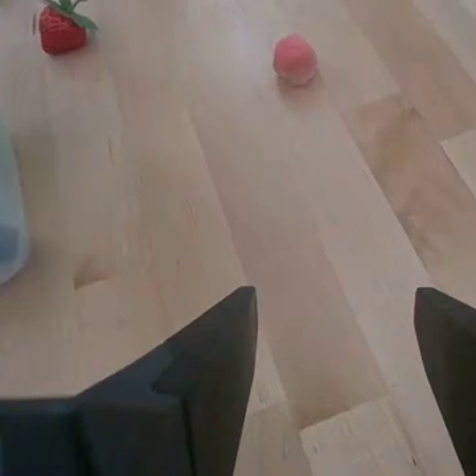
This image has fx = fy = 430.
Input: How wide is the pink raspberry, so I know how far to open the claw?
[A] 8.0 centimeters
[B] 4.8 centimeters
[C] 13.1 centimeters
[D] 2.9 centimeters
Output: [D] 2.9 centimeters
Input: i need the depth for the pink raspberry
[A] 61.1 centimeters
[B] 131.2 centimeters
[C] 28.4 centimeters
[D] 281.8 centimeters
Output: [C] 28.4 centimeters
